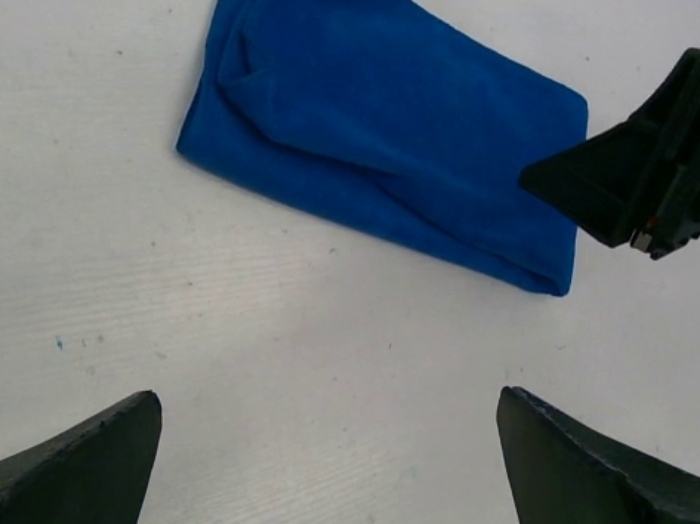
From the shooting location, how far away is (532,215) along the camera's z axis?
0.430 metres

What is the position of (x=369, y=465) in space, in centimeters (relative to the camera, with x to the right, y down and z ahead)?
(1.2, 12.4, 34.2)

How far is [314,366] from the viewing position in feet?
1.104

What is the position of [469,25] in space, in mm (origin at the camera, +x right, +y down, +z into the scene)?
(92, -181, 452)

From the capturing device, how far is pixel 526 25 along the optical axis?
485mm

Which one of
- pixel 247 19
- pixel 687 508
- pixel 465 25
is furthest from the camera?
pixel 465 25

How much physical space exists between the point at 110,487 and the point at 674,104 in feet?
0.951

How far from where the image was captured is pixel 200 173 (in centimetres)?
32.4

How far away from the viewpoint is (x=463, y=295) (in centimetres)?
40.2

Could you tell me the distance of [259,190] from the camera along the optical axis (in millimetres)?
335

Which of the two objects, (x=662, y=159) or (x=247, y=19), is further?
(x=247, y=19)

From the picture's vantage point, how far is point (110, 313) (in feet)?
0.946

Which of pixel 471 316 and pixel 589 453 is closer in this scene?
pixel 589 453

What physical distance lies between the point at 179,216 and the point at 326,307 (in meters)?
0.099

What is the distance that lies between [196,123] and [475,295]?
0.218 m

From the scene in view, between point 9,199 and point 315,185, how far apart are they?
159mm

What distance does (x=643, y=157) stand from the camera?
29.8cm

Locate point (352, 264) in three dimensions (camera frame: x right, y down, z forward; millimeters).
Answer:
(2, 2, 362)

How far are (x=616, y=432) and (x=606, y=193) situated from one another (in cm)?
24.0

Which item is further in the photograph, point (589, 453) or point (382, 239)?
point (382, 239)

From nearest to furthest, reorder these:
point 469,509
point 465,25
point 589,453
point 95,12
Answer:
point 589,453
point 95,12
point 469,509
point 465,25

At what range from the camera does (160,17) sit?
33.0cm

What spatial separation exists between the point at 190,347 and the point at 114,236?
68 millimetres
